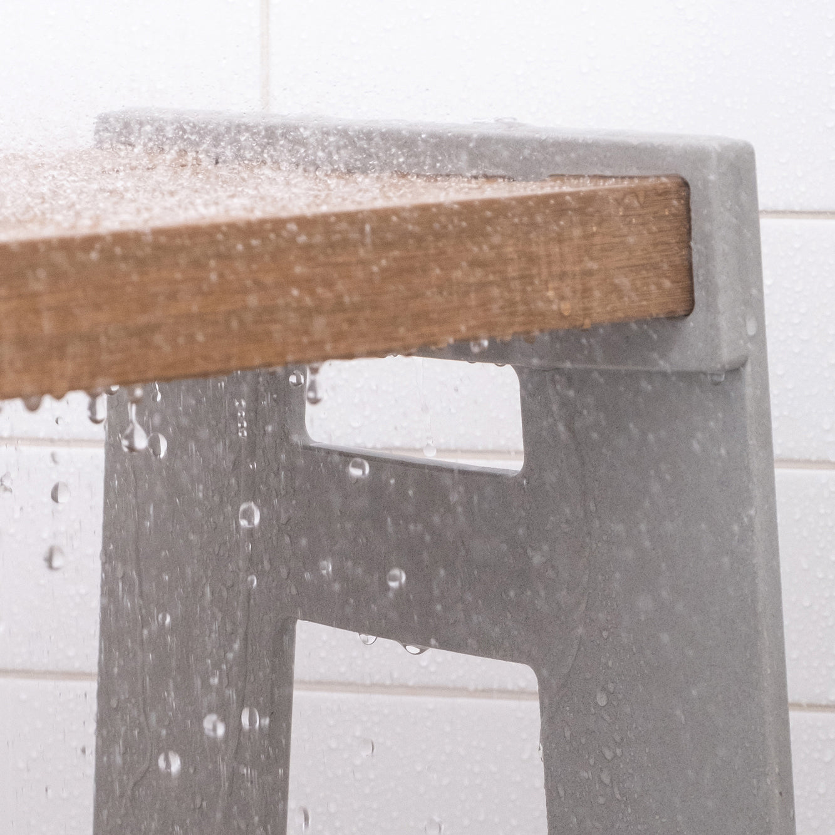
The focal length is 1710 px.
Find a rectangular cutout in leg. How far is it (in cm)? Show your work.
Pixel: (418, 410)
Endpoints: (308, 396), (520, 421)
Size in the image = √((520 - 308)² + (421 - 396)²) = 213 px
True size ≈ 9.4 cm
Distance = focal length · true size / size in the image = 1710 · 9.4 / 213 = 75.5 cm
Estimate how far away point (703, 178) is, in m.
0.422
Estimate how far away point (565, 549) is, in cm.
46.6
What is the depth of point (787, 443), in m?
0.733
